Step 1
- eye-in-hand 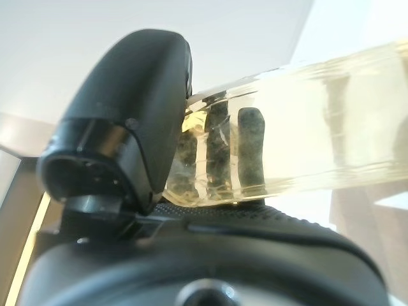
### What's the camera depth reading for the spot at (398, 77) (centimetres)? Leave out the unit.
7.2

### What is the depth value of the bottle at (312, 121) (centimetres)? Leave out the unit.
7.9

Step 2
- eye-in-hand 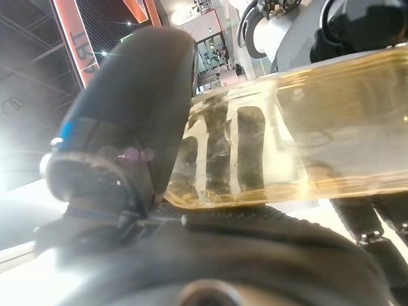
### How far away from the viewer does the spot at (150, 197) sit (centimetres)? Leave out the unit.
6.1

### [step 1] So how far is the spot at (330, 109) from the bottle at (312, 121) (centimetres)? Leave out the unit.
0.8

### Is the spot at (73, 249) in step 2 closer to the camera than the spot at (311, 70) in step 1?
yes

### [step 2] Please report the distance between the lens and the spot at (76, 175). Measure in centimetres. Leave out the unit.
5.6

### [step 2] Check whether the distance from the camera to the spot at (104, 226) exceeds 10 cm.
no

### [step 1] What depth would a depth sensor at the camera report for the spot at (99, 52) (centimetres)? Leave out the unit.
30.9

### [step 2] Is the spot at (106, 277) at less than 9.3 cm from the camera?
yes

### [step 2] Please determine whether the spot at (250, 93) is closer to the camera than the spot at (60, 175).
no

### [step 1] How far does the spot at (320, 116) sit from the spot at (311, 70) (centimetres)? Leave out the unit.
1.9

